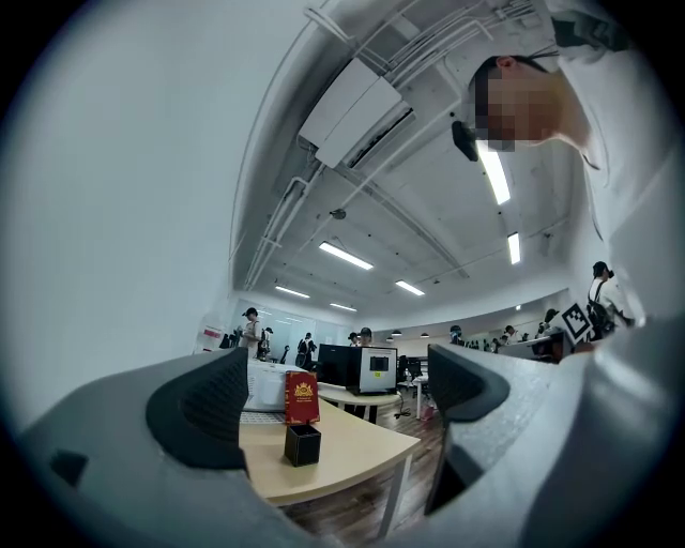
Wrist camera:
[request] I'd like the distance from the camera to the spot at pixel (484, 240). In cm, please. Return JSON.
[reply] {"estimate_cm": 307.4}
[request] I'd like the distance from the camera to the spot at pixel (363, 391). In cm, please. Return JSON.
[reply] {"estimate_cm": 131.2}
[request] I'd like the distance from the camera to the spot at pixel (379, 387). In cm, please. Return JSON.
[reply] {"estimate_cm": 136.3}
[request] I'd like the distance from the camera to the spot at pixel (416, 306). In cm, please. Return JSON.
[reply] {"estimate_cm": 555.3}
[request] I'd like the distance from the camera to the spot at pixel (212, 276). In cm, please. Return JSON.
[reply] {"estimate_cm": 151.0}
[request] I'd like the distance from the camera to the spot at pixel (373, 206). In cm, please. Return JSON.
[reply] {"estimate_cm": 296.2}
